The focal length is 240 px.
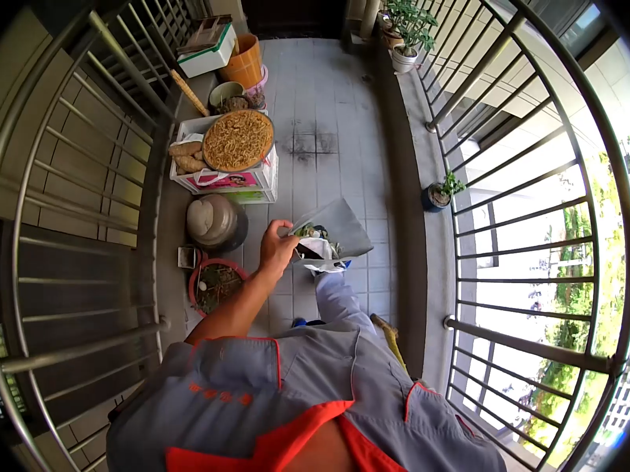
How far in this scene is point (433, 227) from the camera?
124.3cm

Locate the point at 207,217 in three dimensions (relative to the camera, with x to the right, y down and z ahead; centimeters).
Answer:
(-49.1, -8.5, 102.6)

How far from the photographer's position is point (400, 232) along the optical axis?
1.448 meters

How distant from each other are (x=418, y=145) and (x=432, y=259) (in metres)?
0.689

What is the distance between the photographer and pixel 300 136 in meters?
1.579

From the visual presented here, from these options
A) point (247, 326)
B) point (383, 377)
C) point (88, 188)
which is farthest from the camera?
point (88, 188)

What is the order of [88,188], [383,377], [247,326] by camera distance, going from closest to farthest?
[383,377]
[247,326]
[88,188]

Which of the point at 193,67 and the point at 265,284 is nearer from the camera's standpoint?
the point at 265,284

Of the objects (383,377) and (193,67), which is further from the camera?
(193,67)

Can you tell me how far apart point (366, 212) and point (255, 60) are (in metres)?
1.316

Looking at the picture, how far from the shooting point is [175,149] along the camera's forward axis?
0.946 m

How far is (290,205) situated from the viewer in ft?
4.940

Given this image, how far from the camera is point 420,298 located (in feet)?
4.183

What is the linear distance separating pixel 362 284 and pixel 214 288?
0.876 meters

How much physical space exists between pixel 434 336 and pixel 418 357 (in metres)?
0.197

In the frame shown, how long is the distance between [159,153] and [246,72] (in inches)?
30.41

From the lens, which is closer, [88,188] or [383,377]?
[383,377]

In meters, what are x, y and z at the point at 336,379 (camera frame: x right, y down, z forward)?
(0.028, 0.178, 0.261)

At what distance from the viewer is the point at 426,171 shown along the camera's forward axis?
129.6 centimetres

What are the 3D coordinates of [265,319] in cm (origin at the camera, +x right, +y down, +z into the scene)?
(-29.3, 49.1, 134.8)

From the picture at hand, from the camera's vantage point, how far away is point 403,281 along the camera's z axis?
56.39 inches

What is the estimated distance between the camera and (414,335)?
1308 mm

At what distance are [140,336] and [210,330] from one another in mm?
1003
